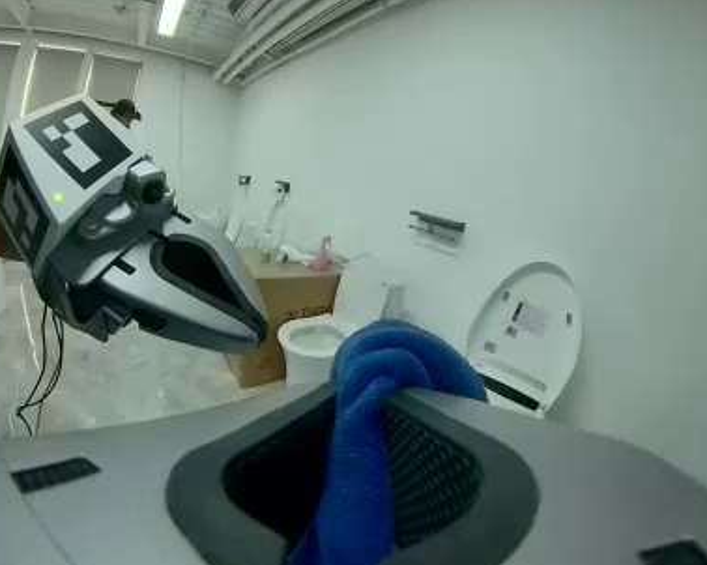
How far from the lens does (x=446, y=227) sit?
142.6 centimetres

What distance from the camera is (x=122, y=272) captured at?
143 millimetres

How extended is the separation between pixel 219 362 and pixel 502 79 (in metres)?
2.229

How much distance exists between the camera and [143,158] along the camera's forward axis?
158 millimetres

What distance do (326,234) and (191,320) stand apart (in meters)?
2.099

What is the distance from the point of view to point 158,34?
2540mm

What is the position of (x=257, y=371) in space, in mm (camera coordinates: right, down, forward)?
(-531, 498, 1520)

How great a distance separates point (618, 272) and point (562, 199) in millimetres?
376

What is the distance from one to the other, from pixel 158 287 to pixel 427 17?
2.148 meters

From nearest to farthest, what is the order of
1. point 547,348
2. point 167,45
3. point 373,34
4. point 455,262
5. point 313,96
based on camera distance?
point 547,348
point 455,262
point 373,34
point 313,96
point 167,45

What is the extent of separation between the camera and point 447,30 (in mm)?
1244

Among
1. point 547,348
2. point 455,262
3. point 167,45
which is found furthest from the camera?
point 167,45

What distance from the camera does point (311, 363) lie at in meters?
1.306

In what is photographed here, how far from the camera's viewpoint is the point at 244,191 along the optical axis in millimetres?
3563

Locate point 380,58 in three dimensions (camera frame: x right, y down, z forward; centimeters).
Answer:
(18.7, -159.8, 165.5)

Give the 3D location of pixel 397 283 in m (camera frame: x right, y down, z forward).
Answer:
(0.224, 0.007, 1.433)

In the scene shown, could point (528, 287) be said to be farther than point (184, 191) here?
No

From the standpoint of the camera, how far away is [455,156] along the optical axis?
1.337 meters

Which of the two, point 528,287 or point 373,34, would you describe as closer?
point 528,287

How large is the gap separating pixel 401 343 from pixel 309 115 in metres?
2.777

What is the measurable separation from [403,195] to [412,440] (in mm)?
1660

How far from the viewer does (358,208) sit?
1917 millimetres

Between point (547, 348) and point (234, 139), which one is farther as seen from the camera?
point (234, 139)
